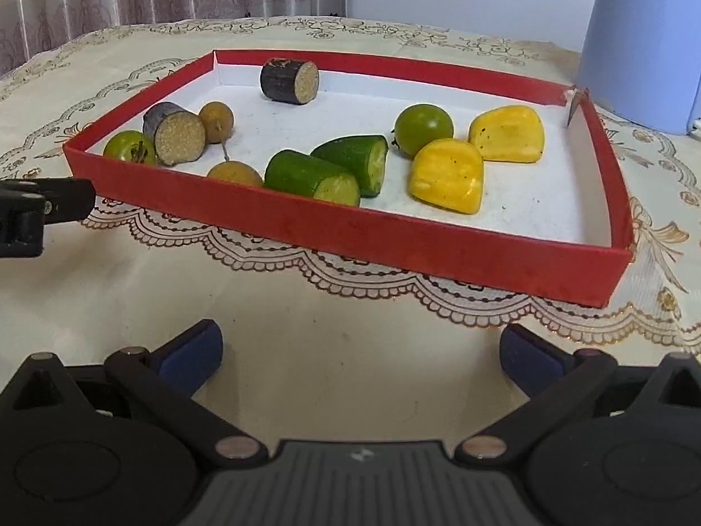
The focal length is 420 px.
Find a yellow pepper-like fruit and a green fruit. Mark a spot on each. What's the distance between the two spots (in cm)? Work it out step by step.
Yellow pepper-like fruit: at (447, 170), depth ≈ 21.2 cm
Green fruit: at (422, 125), depth ≈ 23.6 cm
Gap across the image ≈ 3.1 cm
Depth gap = 23.6 - 21.2 = 2.4 cm
Straight-line distance = sqrt(gap across the image^2 + depth gap^2) = sqrt(3.1^2 + 2.4^2) = 3.9 cm
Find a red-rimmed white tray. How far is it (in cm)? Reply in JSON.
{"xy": [529, 211], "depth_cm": 21.7}
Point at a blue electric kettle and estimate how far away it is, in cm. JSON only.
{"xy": [651, 66], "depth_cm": 30.9}
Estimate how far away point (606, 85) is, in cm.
35.2
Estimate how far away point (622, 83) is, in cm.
33.6
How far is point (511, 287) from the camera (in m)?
0.17
